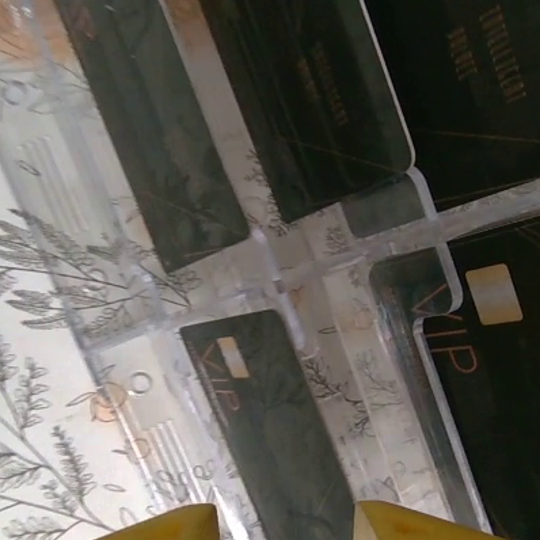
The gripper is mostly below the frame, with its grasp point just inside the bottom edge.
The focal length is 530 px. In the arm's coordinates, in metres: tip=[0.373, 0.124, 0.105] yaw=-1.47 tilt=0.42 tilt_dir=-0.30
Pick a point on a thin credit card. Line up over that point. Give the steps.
Thin credit card: at (121, 37)
Where the gripper would land: (237, 416)
Error right in the image ~ -0.031 m
Error up in the image ~ 0.102 m
Image right, in the arm's axes = (cos(yaw), sin(yaw)) = (cos(-1.47), sin(-1.47)) = (0.101, -0.995)
Image up, in the arm's axes = (-sin(yaw), cos(yaw)) = (0.995, 0.101)
Move = error right * image right + error up * image up = -0.031 * (0.101, -0.995) + 0.102 * (0.995, 0.101) = (0.098, 0.041) m
New position = tip + move = (0.373, 0.124) + (0.098, 0.041) = (0.471, 0.165) m
Length of the move = sqrt(0.098**2 + 0.041**2) = 0.106 m
Already lined up (within 0.02 m)? 0.106 >= 0.02, so no
